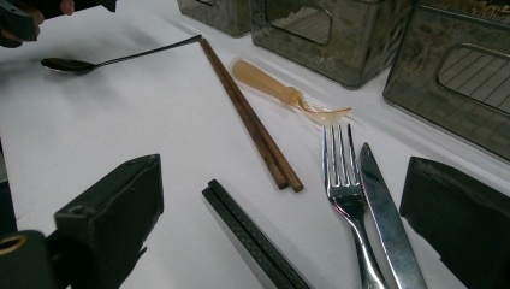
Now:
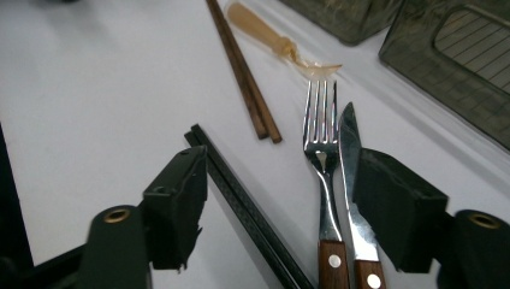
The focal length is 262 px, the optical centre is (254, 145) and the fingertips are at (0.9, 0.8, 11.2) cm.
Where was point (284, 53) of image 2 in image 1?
[291, 102]
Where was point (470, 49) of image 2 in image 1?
[471, 81]
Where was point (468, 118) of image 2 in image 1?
[488, 148]
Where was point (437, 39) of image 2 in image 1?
[438, 75]
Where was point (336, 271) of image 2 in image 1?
out of view
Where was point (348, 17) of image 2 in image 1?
[346, 63]
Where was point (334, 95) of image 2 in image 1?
[350, 138]
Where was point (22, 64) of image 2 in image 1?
[37, 134]
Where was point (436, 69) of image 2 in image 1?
[442, 102]
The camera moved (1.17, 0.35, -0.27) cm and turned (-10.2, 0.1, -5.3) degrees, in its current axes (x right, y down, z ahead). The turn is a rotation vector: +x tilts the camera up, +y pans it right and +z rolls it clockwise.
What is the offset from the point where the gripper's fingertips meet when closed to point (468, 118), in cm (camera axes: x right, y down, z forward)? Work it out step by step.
In image 1: (488, 148)
Lens distortion: small
Corrected for the turn = (488, 148) rotated by (10.2, -0.1, 5.3) degrees = (490, 123)
Parallax in x = 490 - 468 = 22 px
Pixels from centre = 490 - 254 = 236 px
Depth = (focal length × move right - pixels from centre × move ahead) / parallax = (262 × 1.17 - 236 × (-0.27)) / 22 = (306.54 - (-63.72)) / 22 = 370.26 / 22 = 16.8 cm
Right of the camera ≈ 13.9 cm
Down from the camera ≈ -1.8 cm
From the fingertips = (right, down, depth) - fingertips = (13.9, -1.8, 16.8) - (0.9, 0.8, 11.2) = (13.0, -2.6, 5.6) cm
Between the fingers? no
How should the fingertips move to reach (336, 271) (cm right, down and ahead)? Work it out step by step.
In image 1: out of view, so can't triangulate
Estimated depth ≈ 12.4 cm
Right of the camera = (x - centre x) × depth / focal length = (336 - 254) × 12.4 / 262 = 3.9 cm
Down from the camera = (y - centre y) × depth / focal length = (271 - 145) × 12.4 / 262 = 6.0 cm
From the fingertips = (right, down, depth) - fingertips = (3.9, 6.0, 12.4) - (0.9, 0.8, 11.2) = (3.0, 5.2, 1.2) cm
Between the fingers? no
